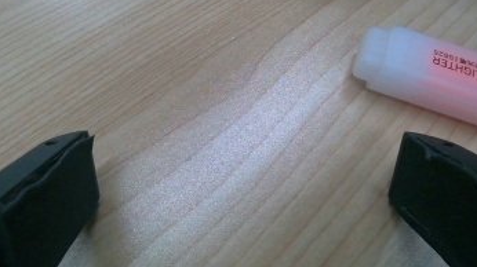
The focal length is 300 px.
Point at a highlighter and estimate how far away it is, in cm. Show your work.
Pixel: (441, 70)
Endpoints: (431, 110), (453, 45)
Apparent size = √((453 - 431)² + (110 - 45)²) = 69 px
True size ≈ 2.3 cm
Depth = focal length · true size / apparent size = 300 · 2.3 / 69 = 10.0 cm
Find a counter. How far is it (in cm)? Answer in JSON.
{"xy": [208, 120], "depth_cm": 10.6}
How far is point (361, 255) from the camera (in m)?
0.09
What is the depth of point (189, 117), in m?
0.11
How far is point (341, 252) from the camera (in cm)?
9.0
